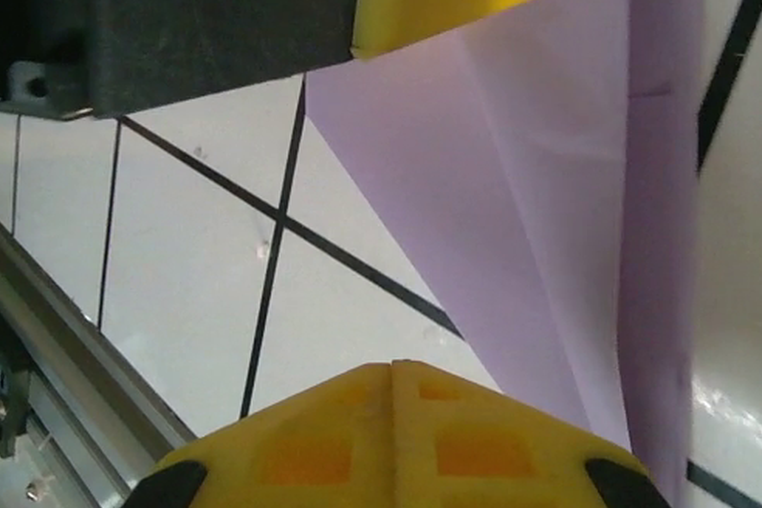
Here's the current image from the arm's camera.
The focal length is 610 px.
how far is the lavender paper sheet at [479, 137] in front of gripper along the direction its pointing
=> The lavender paper sheet at [479, 137]: 58 mm.
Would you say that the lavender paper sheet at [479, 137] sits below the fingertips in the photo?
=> No.
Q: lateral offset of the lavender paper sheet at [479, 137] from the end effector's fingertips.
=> Roughly 21 mm right for the lavender paper sheet at [479, 137].
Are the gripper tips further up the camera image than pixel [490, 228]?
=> No.
